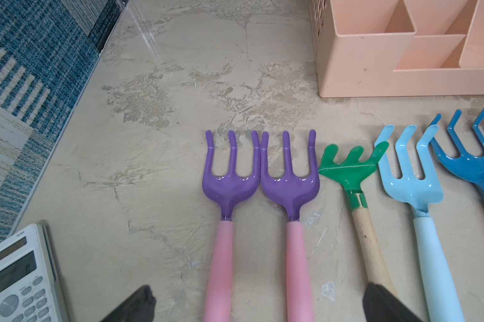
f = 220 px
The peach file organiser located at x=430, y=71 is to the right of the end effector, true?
yes

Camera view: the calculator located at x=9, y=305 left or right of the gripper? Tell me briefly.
Left.

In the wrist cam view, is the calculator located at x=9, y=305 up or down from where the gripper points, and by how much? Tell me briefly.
You need 0.121m down.

